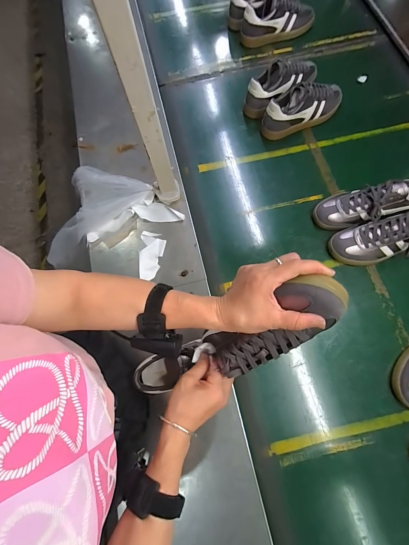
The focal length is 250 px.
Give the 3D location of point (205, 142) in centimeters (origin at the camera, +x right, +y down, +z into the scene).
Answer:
(0.4, -39.7, 76.4)

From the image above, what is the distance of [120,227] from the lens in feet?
2.098

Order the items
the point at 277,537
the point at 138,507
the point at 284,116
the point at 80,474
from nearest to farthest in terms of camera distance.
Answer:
the point at 80,474
the point at 138,507
the point at 277,537
the point at 284,116

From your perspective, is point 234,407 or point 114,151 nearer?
point 234,407

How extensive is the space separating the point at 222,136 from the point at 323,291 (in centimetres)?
64.7

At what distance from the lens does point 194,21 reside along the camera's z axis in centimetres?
94.2

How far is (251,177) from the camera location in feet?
2.325

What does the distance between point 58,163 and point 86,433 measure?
1.833 meters

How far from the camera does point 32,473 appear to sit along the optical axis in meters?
0.195

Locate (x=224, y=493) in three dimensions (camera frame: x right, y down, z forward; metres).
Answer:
(0.038, 0.421, 0.477)

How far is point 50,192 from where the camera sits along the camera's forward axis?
161.6cm

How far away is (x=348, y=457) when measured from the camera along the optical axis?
50.2 centimetres

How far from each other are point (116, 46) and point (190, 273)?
413mm

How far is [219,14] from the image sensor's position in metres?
0.922

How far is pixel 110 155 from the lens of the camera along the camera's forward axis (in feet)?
2.366

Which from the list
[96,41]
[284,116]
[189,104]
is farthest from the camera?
[96,41]

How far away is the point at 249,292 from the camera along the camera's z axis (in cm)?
29.3

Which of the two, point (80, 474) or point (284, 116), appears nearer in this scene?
point (80, 474)

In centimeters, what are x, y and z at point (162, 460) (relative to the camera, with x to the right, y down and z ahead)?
(-5.2, 23.2, 31.0)

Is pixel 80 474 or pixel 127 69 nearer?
pixel 80 474

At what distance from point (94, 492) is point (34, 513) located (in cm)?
6.2

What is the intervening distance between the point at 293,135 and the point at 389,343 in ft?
2.034

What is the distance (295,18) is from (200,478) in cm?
133.3
